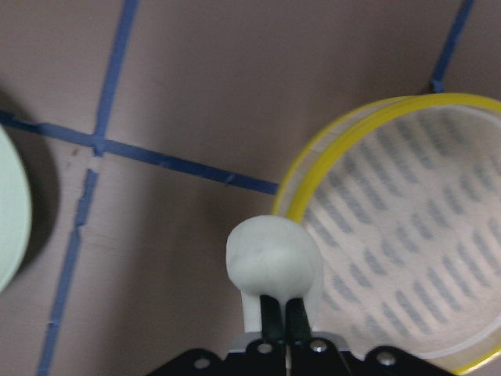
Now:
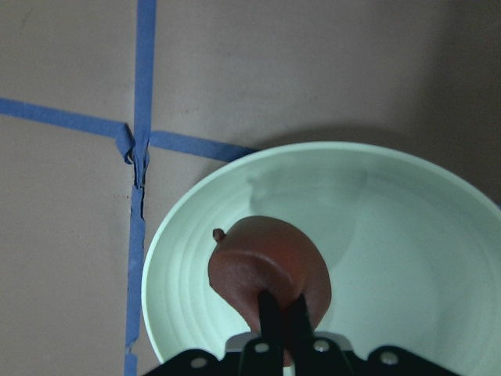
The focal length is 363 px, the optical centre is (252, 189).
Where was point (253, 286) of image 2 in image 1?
moved
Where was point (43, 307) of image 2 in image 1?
out of view
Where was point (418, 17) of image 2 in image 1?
out of view
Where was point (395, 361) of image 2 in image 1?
on the gripper
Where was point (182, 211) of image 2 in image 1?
out of view
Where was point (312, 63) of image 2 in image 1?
out of view
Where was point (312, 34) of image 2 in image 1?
out of view
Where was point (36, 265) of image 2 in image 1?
out of view
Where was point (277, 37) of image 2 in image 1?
out of view
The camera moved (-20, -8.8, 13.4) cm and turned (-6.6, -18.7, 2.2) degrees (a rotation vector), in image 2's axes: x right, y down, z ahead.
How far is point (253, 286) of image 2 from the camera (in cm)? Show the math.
Match in image 1: it moved, so can't triangulate
Depth by eye: about 14.8 cm
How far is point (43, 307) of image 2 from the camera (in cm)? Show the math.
Match in image 1: out of view, so can't triangulate
Depth by eye: about 26.0 cm
